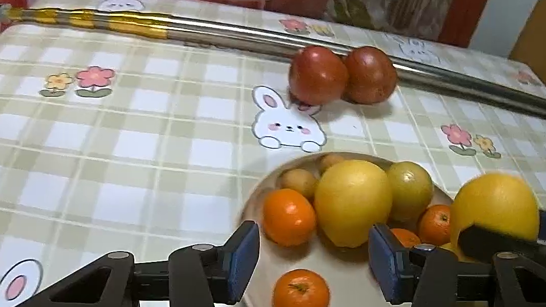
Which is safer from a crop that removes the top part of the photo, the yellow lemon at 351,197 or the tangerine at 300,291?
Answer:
the tangerine
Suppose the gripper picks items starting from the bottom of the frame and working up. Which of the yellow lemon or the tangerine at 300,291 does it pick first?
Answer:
the tangerine
